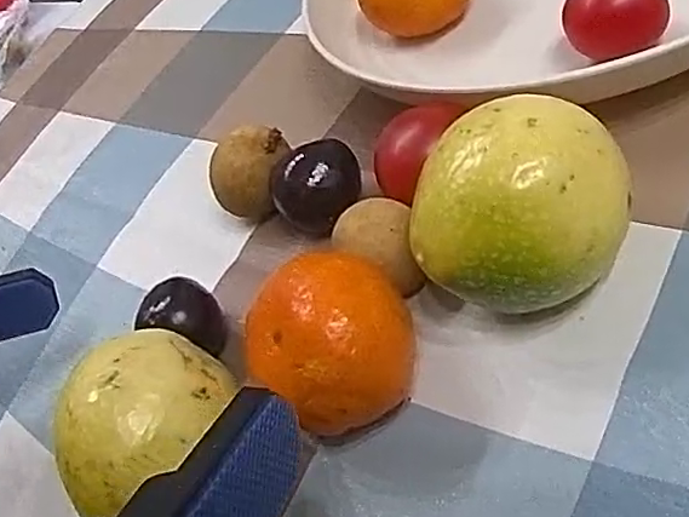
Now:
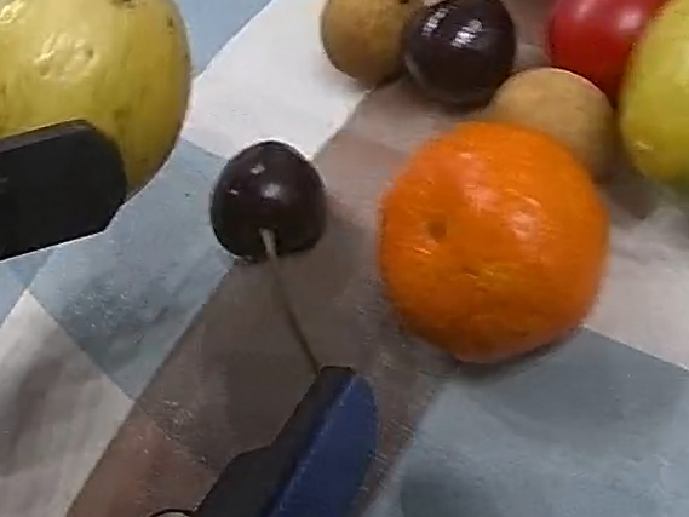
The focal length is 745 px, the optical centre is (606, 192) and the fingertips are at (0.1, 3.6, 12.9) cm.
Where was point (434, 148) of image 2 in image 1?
[278, 275]
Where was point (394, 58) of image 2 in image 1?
[265, 200]
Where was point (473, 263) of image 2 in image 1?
[301, 360]
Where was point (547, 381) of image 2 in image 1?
[383, 445]
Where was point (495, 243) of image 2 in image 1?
[315, 345]
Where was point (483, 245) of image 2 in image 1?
[306, 346]
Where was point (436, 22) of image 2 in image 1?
[293, 166]
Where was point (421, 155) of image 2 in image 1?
[271, 281]
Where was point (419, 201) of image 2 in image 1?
[265, 317]
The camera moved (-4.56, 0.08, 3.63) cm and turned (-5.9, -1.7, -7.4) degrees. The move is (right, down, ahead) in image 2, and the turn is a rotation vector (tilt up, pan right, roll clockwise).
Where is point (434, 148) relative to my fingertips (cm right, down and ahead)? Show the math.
In image 1: (278, 275)
Lens distortion: too large to triangulate
Depth by eye ≈ 13.8 cm
Right of the camera = (x - centre x) · depth / focal length = (434 - 606) · 13.8 / 745 = -3.2 cm
Down from the camera = (y - centre y) · depth / focal length = (148 - 192) · 13.8 / 745 = -0.8 cm
Offset = (right, down, depth) - fingertips = (-3.2, -0.8, 13.8) - (0.1, 3.6, 12.9) = (-3.3, -4.4, 0.9) cm
Between the fingers? no
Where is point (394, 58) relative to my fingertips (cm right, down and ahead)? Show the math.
In image 1: (265, 200)
Lens distortion: too large to triangulate
Depth by eye ≈ 19.5 cm
Right of the camera ≈ -5.8 cm
Down from the camera ≈ -3.6 cm
Offset = (right, down, depth) - fingertips = (-5.8, -3.6, 19.5) - (0.1, 3.6, 12.9) = (-5.9, -7.2, 6.6) cm
Between the fingers? no
